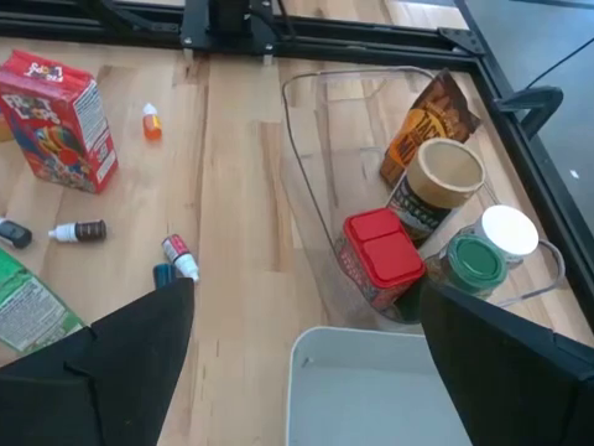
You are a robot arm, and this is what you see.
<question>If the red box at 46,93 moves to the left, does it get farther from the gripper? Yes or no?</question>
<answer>Yes.</answer>
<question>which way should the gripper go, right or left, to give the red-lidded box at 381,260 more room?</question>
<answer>Left.</answer>
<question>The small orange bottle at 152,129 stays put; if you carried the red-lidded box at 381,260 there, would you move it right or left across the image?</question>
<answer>Left.</answer>
